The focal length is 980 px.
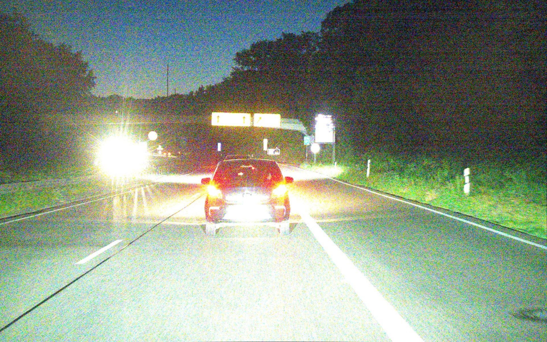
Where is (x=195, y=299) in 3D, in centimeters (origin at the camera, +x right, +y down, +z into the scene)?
(-83, 142, 1055)

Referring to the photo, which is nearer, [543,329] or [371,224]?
[543,329]

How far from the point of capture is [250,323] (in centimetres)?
891

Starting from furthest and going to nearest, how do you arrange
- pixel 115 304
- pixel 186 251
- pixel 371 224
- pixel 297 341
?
pixel 371 224 → pixel 186 251 → pixel 115 304 → pixel 297 341

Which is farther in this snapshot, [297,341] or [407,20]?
[407,20]

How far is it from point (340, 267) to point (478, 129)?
83.2ft

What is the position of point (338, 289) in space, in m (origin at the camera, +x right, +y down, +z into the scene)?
(0.76, 1.38, 11.08)

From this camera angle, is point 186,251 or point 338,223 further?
point 338,223

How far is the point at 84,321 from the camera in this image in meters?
9.14

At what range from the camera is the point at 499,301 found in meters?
10.2

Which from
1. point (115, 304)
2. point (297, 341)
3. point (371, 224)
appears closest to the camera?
point (297, 341)

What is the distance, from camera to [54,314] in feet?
31.1

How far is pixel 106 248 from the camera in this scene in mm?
16600

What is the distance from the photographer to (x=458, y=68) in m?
37.6

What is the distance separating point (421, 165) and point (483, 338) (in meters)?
40.6

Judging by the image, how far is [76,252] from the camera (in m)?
15.7

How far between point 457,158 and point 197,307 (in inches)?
1129

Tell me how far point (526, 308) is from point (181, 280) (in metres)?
4.38

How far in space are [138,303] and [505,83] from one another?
1164 inches

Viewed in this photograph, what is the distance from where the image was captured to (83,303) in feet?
33.7

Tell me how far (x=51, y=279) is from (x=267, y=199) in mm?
5646

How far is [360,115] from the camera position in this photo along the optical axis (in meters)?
69.9

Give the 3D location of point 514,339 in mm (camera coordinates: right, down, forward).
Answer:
(2009, 1415, 8082)
